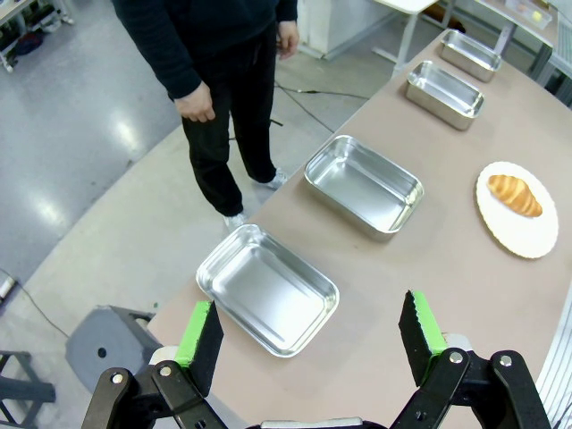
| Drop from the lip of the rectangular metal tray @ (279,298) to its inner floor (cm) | 5 |
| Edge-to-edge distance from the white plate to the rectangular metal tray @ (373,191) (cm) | 14 |
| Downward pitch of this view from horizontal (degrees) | 63 |
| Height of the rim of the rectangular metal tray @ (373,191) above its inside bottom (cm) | 5 |
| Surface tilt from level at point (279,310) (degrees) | 2 |
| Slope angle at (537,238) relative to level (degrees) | 4 |
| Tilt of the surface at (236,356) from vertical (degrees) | 90 |
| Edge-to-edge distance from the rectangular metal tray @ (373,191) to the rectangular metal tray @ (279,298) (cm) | 10 |
